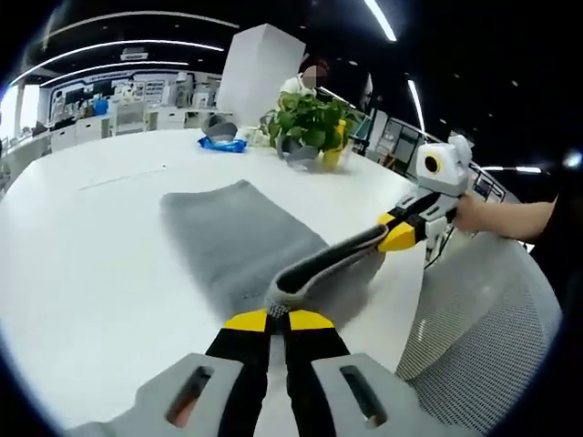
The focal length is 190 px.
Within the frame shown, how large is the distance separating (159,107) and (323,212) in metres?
2.918

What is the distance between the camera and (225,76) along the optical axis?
9.546 ft

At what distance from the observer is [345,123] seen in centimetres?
66.1

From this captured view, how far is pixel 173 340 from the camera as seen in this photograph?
121 mm

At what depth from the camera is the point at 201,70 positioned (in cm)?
408.8

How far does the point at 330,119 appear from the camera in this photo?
2.029ft

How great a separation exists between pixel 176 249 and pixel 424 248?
530 mm

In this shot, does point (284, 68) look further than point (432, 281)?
Yes

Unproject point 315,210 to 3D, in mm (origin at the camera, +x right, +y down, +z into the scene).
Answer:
(65, -22, 398)

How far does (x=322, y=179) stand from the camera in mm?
596

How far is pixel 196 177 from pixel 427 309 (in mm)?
518

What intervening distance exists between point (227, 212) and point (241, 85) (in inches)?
133.14

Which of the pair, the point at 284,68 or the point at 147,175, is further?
the point at 284,68

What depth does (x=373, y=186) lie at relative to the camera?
0.739 m

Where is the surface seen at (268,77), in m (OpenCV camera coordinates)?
(-0.279, -2.504, 2.680)

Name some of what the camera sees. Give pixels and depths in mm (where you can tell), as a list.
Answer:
- blue packet (223, 144): 607 mm
- potted plant (310, 118): 624 mm
- grey towel (236, 246): 243 mm
- table (81, 246)

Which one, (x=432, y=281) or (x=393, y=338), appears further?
(x=432, y=281)

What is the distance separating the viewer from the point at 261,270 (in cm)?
21.7
